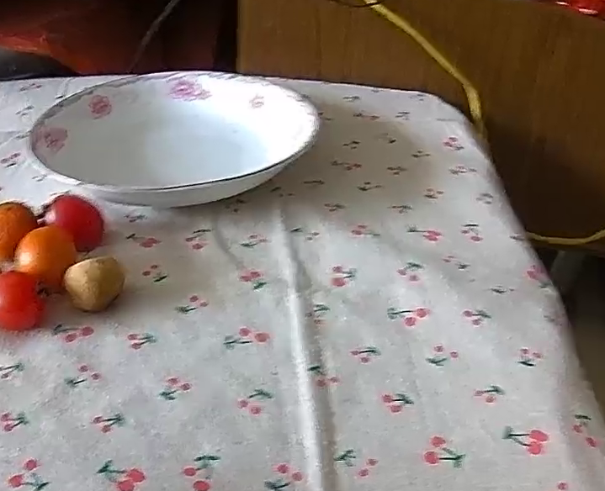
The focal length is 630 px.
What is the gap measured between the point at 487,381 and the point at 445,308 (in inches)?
1.90

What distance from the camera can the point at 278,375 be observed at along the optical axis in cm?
25.7

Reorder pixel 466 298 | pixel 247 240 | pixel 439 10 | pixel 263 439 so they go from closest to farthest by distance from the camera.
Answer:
pixel 263 439, pixel 466 298, pixel 247 240, pixel 439 10

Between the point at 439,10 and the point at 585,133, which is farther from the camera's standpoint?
the point at 585,133

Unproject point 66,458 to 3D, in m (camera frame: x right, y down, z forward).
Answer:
(-0.088, 0.078, 0.211)

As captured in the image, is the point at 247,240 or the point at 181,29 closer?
the point at 247,240

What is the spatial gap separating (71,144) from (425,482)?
308 mm

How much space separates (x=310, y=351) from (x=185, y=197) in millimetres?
113

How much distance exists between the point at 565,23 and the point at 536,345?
13.56 inches

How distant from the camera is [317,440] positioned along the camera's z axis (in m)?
0.229

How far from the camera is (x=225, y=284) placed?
0.993ft

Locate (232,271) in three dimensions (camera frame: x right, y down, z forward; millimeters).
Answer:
(-35, 13, 313)

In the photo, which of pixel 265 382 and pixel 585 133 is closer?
pixel 265 382

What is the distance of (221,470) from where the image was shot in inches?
8.42

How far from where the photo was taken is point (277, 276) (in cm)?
31.3

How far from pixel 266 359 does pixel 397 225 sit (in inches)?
5.19

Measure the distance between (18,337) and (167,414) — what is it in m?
0.086

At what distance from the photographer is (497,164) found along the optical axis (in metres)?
0.555

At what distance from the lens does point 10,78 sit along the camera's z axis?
0.546m

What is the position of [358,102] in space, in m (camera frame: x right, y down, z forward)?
(0.045, -0.114, 0.486)

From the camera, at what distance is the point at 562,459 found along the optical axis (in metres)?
0.219

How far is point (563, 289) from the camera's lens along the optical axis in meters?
0.713

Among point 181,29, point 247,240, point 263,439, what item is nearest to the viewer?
point 263,439
